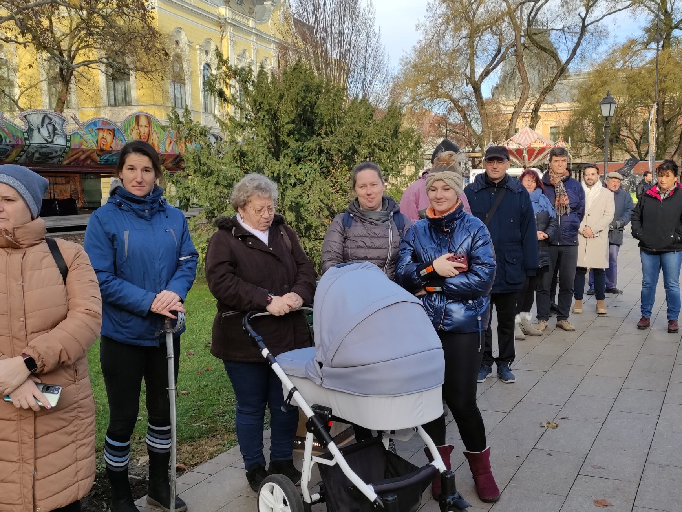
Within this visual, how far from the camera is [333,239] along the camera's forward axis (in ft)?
14.5

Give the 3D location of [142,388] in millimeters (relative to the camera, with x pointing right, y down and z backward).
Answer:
(-1988, 1338, -6630)

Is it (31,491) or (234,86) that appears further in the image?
(234,86)

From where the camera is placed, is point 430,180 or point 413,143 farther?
point 413,143

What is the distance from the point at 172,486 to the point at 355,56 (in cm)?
2262

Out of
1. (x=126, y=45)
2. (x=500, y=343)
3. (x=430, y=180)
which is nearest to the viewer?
(x=430, y=180)

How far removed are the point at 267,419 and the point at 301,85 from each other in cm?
584

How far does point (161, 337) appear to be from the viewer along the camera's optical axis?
3667 mm

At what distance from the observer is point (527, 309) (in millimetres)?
7660

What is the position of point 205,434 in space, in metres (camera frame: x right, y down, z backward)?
(-1.05, 1.39, -5.11)

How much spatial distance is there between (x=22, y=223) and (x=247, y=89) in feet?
25.4

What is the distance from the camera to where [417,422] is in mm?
2896

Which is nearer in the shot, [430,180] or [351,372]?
[351,372]

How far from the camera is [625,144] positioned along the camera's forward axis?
5154 centimetres

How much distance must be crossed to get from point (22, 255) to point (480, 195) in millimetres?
4150

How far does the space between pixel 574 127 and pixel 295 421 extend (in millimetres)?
50804

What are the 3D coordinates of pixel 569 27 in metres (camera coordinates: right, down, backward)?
(12.32, -12.30, -35.47)

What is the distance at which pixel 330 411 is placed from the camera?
3.25 meters

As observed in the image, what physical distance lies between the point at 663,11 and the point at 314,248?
1372 inches

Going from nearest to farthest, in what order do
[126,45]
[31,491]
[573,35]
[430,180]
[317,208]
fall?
[31,491] → [430,180] → [317,208] → [126,45] → [573,35]

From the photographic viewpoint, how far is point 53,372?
2683 mm

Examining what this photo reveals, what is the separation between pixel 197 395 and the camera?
238 inches

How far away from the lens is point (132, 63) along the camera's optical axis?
86.7 ft
